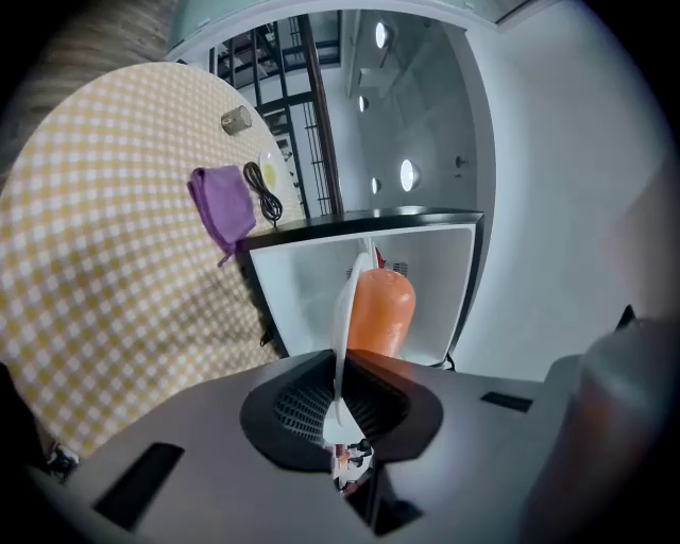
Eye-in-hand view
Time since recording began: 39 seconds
### depth check: pixel (293, 254) beyond the spot at (345, 320)? Write 1 for yes and 0 for no.
1

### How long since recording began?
It has been 39 seconds since recording began.

### camera to the spot at (381, 311) distance pls
In millimeters, please. A rough figure will do.
102 millimeters.

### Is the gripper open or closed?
The gripper looks closed on a thin white object.

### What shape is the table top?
Round, with curved edges

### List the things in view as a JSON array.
["checked tablecloth", "purple cloth", "black coiled cable", "small cup-like object", "white box-like compartment", "rounded orange object", "thin white object", "gripper", "ceiling lights"]

### How far away does pixel (381, 323) sit from the point where this was shot (millimeters)? A rough figure will do.
103 millimeters.

